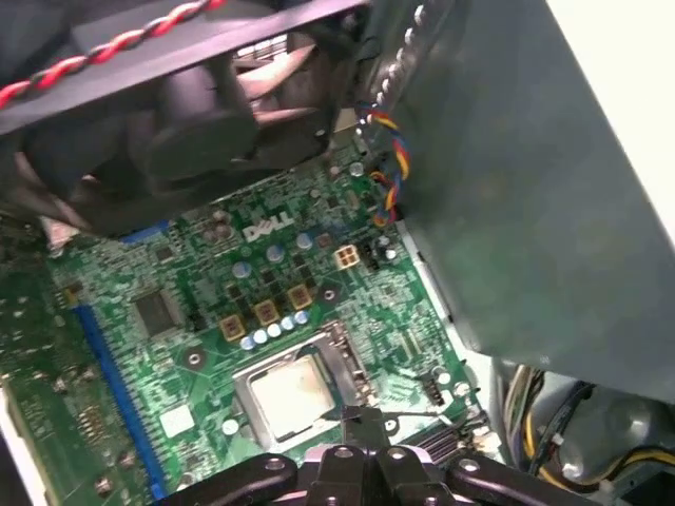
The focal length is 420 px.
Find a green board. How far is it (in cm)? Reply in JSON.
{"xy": [160, 292], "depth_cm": 20.9}
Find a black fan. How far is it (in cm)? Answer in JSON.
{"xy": [124, 153], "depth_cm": 12.1}
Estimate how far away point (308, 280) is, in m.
0.221
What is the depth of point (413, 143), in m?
0.188
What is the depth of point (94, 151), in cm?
11.2
